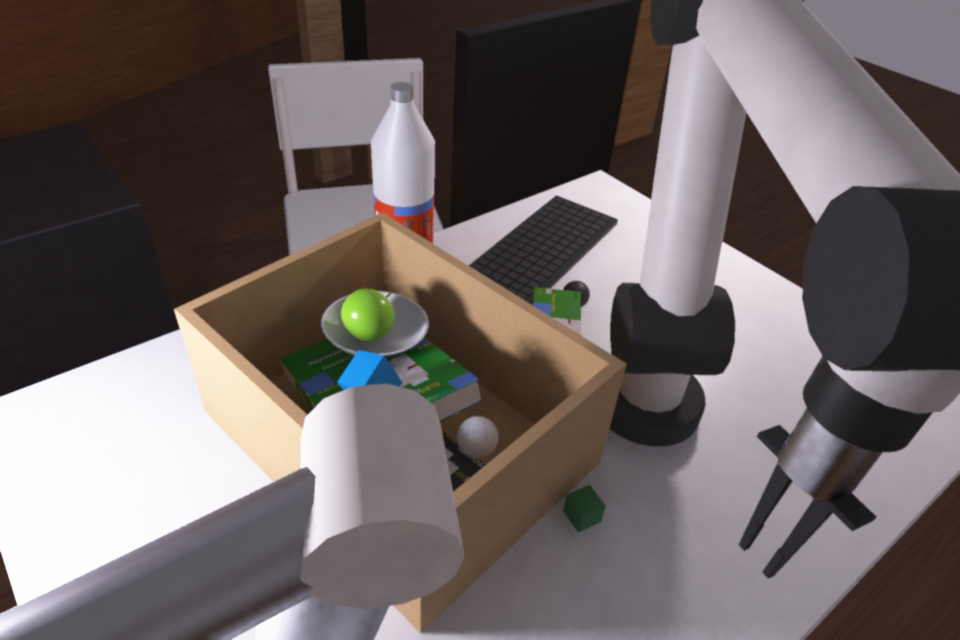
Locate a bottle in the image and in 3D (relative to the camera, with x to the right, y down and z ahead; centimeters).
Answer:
[404, 164], at (-10.2, -21.0, 95.0)

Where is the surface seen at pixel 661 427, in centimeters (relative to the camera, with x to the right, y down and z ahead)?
(22.4, 13.2, 86.7)

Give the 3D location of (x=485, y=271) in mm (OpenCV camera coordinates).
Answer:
(9, -77, 1119)

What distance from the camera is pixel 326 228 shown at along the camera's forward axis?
2011 millimetres

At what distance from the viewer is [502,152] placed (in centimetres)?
256.8

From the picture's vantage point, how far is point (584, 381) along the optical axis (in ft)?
2.608

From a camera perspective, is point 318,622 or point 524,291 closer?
point 318,622

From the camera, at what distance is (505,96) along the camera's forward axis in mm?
2424

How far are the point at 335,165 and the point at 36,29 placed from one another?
1.446 metres

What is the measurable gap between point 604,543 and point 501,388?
237mm

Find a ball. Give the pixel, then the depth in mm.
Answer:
[477, 437], 736 mm

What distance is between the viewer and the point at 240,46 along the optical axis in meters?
4.102

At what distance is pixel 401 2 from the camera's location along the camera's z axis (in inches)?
197.47

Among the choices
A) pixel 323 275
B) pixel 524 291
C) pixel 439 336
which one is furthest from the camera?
pixel 524 291

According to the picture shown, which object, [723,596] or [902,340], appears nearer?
[902,340]

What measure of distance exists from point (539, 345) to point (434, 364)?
124 mm

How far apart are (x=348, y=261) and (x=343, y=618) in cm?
56.6

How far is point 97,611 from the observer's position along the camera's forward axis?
13.70 inches

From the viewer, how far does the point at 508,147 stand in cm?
257.3
